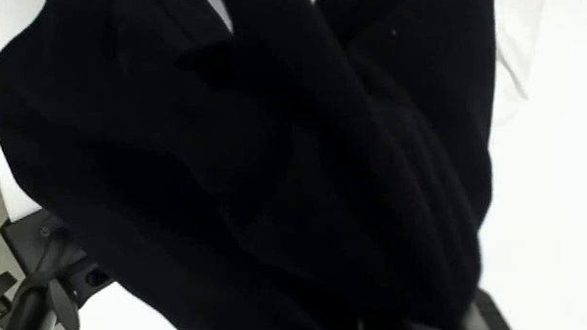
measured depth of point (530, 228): 77.7 centimetres
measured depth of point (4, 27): 65.6 centimetres
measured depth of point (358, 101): 13.7 centimetres
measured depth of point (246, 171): 14.5 centimetres
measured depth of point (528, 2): 70.7 centimetres
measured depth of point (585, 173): 77.7 centimetres
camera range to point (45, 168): 16.9 centimetres
